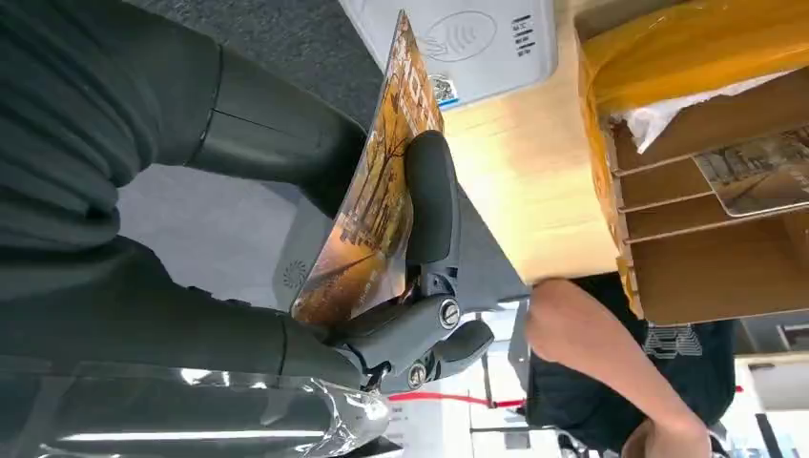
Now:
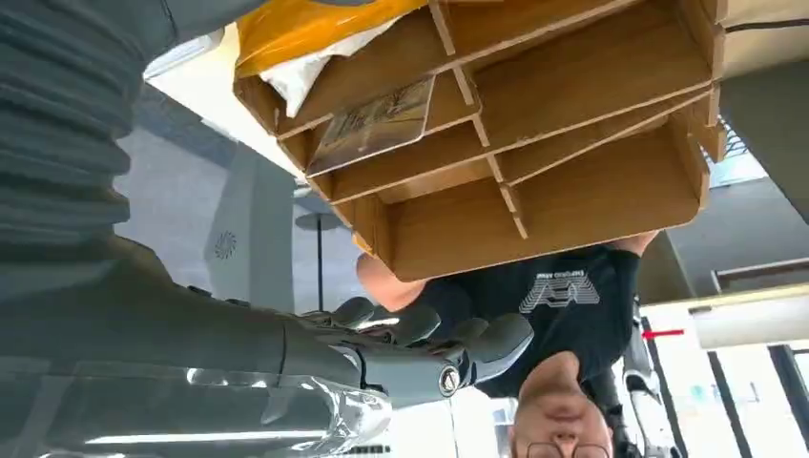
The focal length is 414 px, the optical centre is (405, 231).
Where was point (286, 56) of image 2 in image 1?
[678, 93]
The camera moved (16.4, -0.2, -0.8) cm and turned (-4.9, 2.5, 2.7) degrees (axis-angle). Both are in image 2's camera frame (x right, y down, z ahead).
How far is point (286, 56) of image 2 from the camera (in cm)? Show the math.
In image 1: (678, 93)
Lens distortion: small
Corrected for the turn = (678, 93) rotated by (4.9, -2.5, -2.7) degrees = (654, 44)
Shift in x = 654 - 286 = 368 px
Pixels from centre = 654 - 405 = 249 px
Depth = (focal length × move right - pixels from centre × move ahead) / shift = (414 × 16.4 - 249 × (-0.8)) / 368 = (6789.6 - (-199.2)) / 368 = 6988.8 / 368 = 19.0 cm
